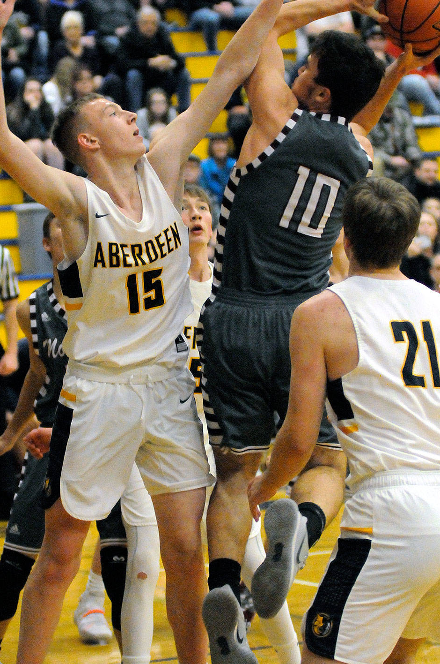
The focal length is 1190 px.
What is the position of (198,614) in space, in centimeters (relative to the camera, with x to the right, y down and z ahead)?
(-7, 90, 378)

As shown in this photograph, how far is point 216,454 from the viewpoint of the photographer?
3916 millimetres

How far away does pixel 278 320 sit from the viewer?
387 centimetres

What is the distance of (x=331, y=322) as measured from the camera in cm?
310

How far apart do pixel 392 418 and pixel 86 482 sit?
3.44ft

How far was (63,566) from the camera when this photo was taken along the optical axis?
368 centimetres

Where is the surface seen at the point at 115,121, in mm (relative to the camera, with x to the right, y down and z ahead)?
(-333, -669, 3813)

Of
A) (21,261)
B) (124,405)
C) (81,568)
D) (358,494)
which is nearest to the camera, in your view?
(358,494)

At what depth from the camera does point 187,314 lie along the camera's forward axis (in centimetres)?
395

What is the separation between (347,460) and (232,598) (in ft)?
2.35

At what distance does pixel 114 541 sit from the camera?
14.9ft

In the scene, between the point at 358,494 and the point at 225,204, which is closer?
the point at 358,494

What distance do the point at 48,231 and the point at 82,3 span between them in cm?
954

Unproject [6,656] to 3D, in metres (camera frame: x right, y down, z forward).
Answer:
(-0.98, 1.48, 5.39)

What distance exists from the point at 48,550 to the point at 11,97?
953 centimetres

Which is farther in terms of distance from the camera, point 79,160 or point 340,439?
point 79,160

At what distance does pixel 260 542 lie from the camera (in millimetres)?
4817

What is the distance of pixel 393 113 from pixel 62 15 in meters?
3.87

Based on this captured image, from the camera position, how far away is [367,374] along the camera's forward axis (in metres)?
3.06

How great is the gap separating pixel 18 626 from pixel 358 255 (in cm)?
364

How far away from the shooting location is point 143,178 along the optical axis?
386cm

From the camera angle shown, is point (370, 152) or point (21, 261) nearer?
point (370, 152)

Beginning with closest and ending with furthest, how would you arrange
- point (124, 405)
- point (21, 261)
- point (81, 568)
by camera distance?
point (124, 405) → point (81, 568) → point (21, 261)
